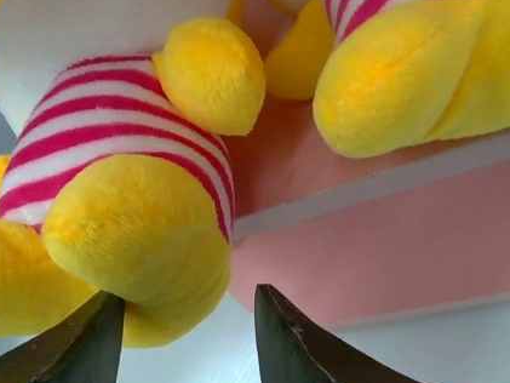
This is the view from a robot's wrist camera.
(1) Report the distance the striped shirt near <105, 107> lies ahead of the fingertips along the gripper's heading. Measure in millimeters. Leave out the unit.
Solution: 39
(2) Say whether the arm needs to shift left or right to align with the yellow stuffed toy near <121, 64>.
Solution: left
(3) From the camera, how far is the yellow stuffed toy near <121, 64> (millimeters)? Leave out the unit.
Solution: 150
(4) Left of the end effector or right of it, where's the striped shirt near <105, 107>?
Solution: left
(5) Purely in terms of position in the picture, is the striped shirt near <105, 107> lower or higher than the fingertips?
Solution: higher
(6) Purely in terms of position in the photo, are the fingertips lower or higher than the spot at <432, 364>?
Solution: higher
